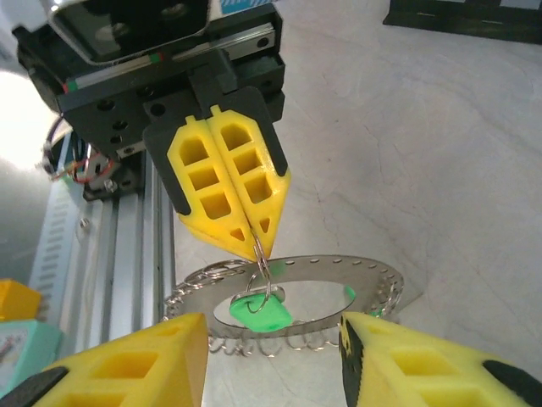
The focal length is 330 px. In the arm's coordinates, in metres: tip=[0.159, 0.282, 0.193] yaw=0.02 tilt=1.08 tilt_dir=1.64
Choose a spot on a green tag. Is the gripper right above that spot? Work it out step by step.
Green tag: pixel (273, 317)
Where the gripper would land: (298, 396)
Offset right in the picture: about -0.005 m
Offset up in the picture: about 0.019 m
Picture right, in the arm's axes = (cos(yaw), sin(yaw)) = (cos(0.02), sin(0.02)) = (1.000, 0.020)
Picture up, in the arm's axes = (-sin(yaw), cos(yaw)) = (-0.020, 1.000)
Move = offset right * picture right + offset up * picture up = -0.005 * (1.000, 0.020) + 0.019 * (-0.020, 1.000) = (-0.005, 0.019) m
Target = tip + move = (0.159, 0.282) + (-0.005, 0.019) = (0.154, 0.301) m
Distance to move = sqrt((-0.005)^2 + 0.019^2) = 0.01965 m
Lined up (within 0.02 m)? 0.01965 < 0.02, so yes
